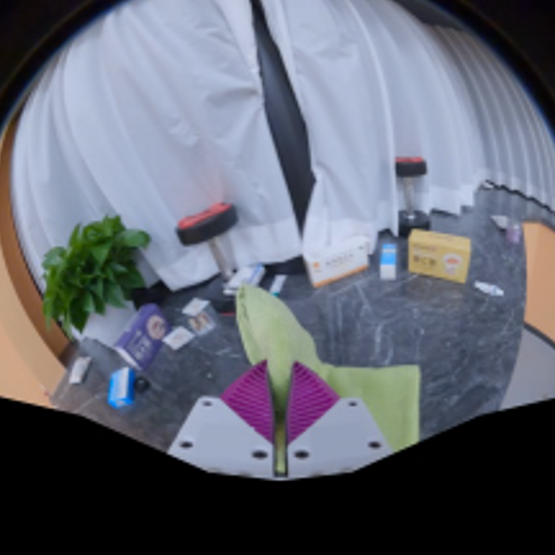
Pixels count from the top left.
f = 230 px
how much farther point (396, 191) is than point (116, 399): 29.0 centimeters
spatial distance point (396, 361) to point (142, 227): 69.2 centimeters
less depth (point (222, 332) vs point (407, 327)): Point (407, 327)
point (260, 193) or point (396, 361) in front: Point (396, 361)
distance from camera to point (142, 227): 54.4 centimeters
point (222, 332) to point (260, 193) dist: 36.0 centimeters
